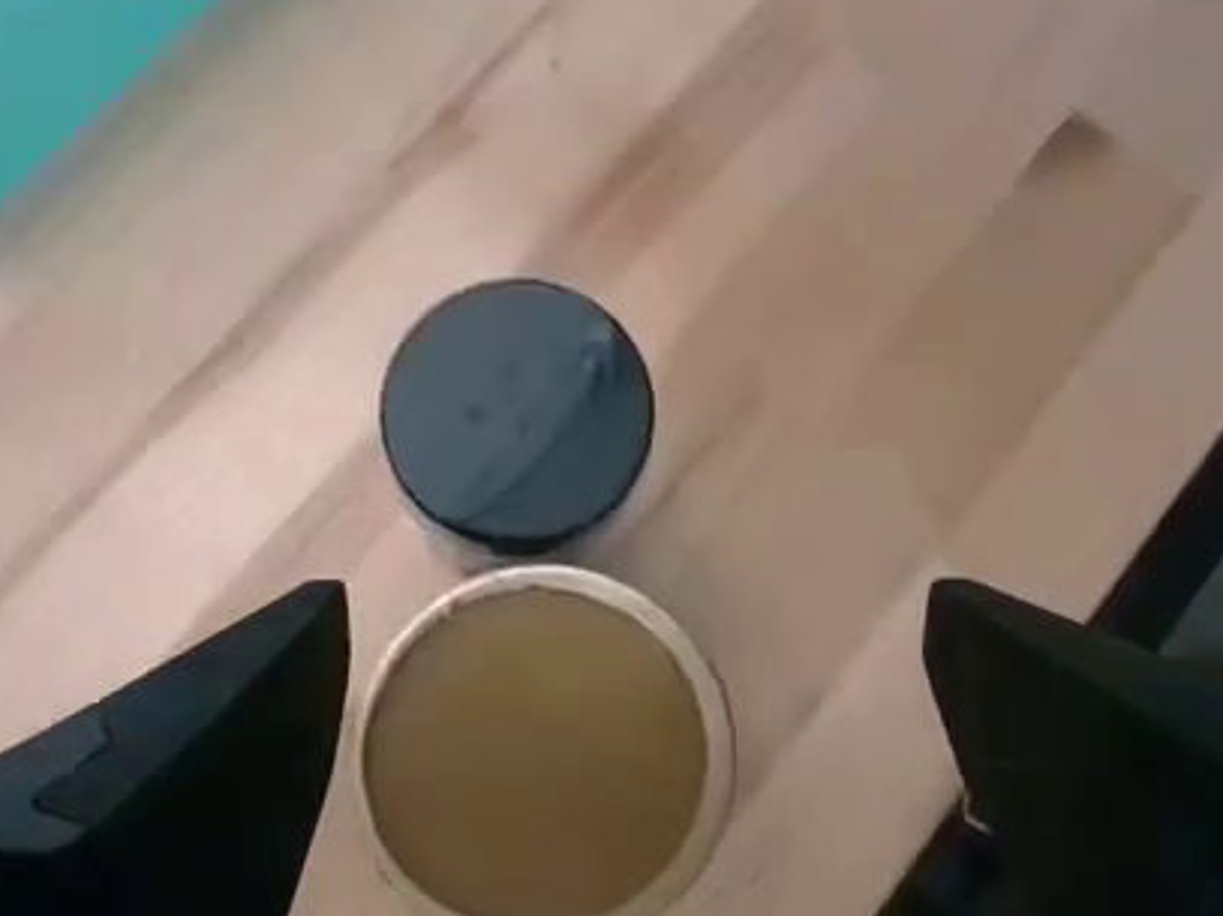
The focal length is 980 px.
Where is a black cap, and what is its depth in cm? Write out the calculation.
Position in the image: (518, 412)
Endpoints: (420, 318), (611, 509)
Apparent size = √((611 - 420)² + (509 - 318)²) = 270 px
True size ≈ 4.4 cm
Depth = focal length × true size / apparent size = 980 × 4.4 / 270 = 16.0 cm
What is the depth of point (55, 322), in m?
0.266
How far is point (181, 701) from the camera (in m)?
0.074
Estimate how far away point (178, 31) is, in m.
0.282
